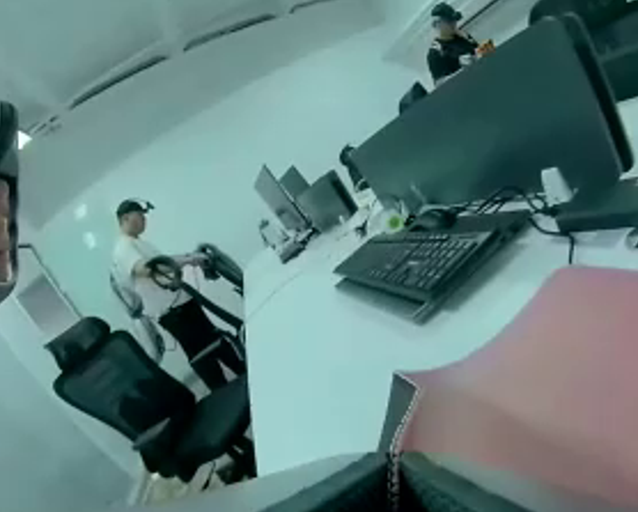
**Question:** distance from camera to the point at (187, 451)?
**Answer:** 1.29 metres

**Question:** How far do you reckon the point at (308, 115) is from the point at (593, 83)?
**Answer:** 4.08 metres

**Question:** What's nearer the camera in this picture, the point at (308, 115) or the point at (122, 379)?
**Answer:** The point at (122, 379)

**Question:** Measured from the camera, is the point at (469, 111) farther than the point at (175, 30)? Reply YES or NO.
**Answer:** NO

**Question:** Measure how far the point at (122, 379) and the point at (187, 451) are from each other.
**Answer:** 0.53 metres

